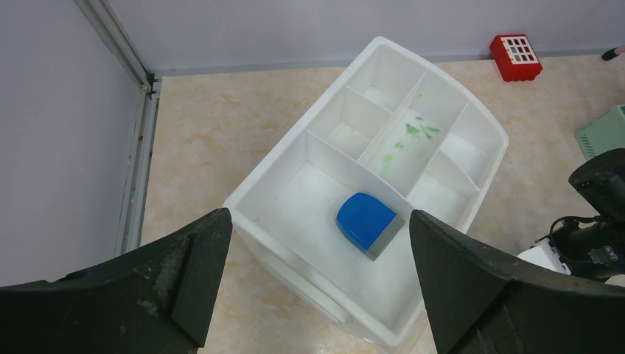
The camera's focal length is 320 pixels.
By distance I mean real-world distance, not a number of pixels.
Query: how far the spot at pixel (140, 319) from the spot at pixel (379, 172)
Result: 26.8 cm
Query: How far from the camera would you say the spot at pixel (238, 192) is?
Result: 24.4 cm
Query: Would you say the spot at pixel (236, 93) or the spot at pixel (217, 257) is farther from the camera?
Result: The spot at pixel (236, 93)
